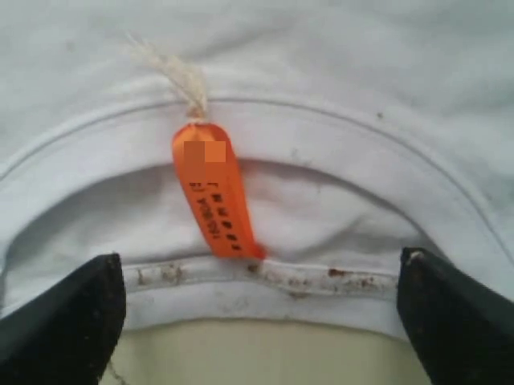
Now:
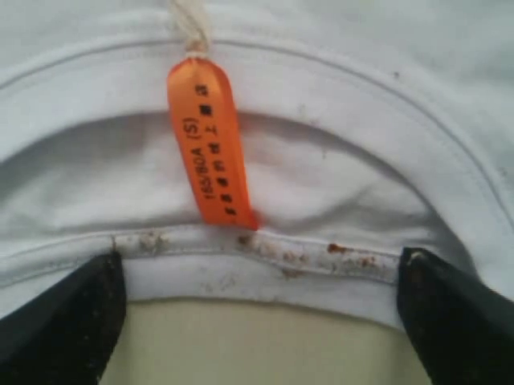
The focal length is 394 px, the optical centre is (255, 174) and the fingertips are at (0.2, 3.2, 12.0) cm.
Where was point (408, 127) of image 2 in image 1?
[394, 162]
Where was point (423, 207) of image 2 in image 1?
[414, 231]
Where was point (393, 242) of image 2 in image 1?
[388, 264]
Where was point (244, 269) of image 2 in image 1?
[255, 293]
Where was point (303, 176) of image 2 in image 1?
[301, 210]
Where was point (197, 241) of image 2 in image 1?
[211, 271]
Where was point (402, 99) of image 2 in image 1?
[386, 137]
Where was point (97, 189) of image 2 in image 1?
[123, 230]
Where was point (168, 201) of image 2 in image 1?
[184, 238]
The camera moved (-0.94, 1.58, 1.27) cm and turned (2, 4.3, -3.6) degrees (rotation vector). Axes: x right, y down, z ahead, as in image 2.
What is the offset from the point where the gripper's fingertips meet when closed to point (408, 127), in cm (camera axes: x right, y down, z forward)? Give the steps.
Match in image 1: (394, 162)
Lens distortion: small
With the camera's turn undone = (394, 162) rotated by (-2, -4.3, 3.6) degrees = (362, 184)
Disparity in y = 184 - 127 = 57 px
Pixels from centre = 184 - 174 = 10 px
Depth = (focal length × move down - pixels from centre × move ahead) / disparity = (394 × 1.58 - 10 × 1.27) / 57 = (622.52 - 12.7) / 57 = 609.82 / 57 = 10.7 cm
Right of the camera = (x - centre x) × depth / focal length = (408 - 255) × 10.7 / 394 = 4.2 cm
Down from the camera = (y - centre y) × depth / focal length = (127 - 174) × 10.7 / 394 = -1.3 cm
From the fingertips = (right, down, depth) - fingertips = (4.2, -1.3, 10.7) - (0.2, 3.2, 12.0) = (4.0, -4.5, -1.3) cm
Is that point where the fingertips would close? no
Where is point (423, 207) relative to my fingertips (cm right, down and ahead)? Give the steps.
Match in image 1: (414, 231)
Lens distortion: small
With the camera's turn undone = (414, 231) rotated by (-2, -4.3, 3.6) degrees = (377, 252)
Disparity in x = 377 - 423 = -46 px
Pixels from centre = 377 - 255 = 122 px
Depth = (focal length × move right - pixels from centre × move ahead) / disparity = (394 × (-0.94) - 122 × 1.27) / (-46) = (-370.36 - 154.94) / (-46) = -525.3 / (-46) = 11.4 cm
Right of the camera = (x - centre x) × depth / focal length = (423 - 255) × 11.4 / 394 = 4.9 cm
Down from the camera = (y - centre y) × depth / focal length = (207 - 174) × 11.4 / 394 = 1.0 cm
From the fingertips = (right, down, depth) - fingertips = (4.9, 1.0, 11.4) - (0.2, 3.2, 12.0) = (4.7, -2.2, -0.6) cm
Is that point where the fingertips would close? no
